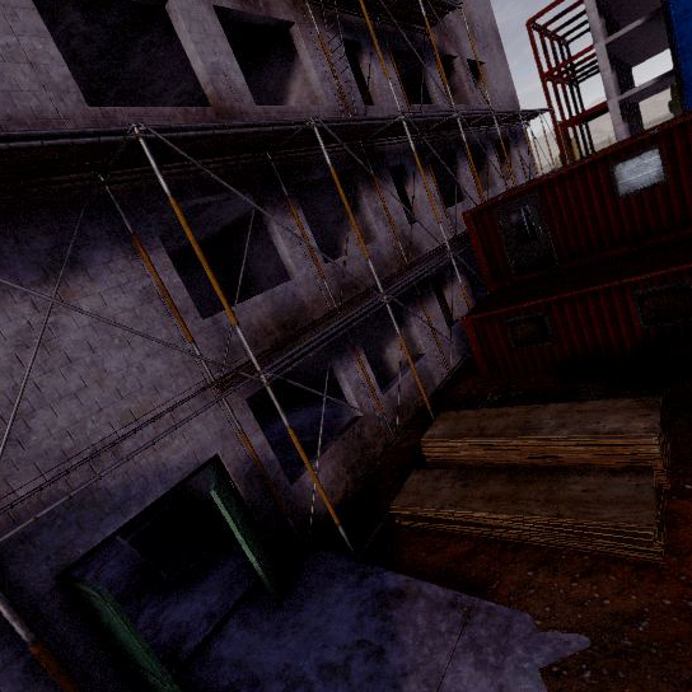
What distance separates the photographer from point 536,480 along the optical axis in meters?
7.01

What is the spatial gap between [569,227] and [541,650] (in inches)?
408

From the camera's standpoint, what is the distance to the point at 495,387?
1140 centimetres

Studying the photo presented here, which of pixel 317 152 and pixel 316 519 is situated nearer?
pixel 316 519

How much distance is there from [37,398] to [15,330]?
3.36 ft

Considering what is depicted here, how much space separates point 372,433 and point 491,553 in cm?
478

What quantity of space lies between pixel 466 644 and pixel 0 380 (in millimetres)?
7396

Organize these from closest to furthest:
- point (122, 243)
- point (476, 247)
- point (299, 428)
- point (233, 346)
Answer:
1. point (122, 243)
2. point (233, 346)
3. point (476, 247)
4. point (299, 428)

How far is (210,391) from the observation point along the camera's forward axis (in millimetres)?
7817

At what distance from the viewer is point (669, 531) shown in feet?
19.2

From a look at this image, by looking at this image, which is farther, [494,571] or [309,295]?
[309,295]

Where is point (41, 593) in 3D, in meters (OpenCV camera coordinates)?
(-4.21, 3.42, 5.43)

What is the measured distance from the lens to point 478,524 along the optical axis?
22.9ft

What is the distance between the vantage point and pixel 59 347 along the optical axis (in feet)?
20.2

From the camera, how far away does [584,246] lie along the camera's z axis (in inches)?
452

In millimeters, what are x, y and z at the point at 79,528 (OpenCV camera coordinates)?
(-3958, 2719, 5888)

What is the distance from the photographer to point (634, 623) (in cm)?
494

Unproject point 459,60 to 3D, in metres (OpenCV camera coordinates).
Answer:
(5.48, -13.69, 20.42)

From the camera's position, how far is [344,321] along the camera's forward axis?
8509 millimetres

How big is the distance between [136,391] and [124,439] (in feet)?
2.84

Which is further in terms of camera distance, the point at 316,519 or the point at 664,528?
the point at 316,519

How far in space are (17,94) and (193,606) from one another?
9.43 metres

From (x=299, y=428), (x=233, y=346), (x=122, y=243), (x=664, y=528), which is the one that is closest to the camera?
(x=664, y=528)
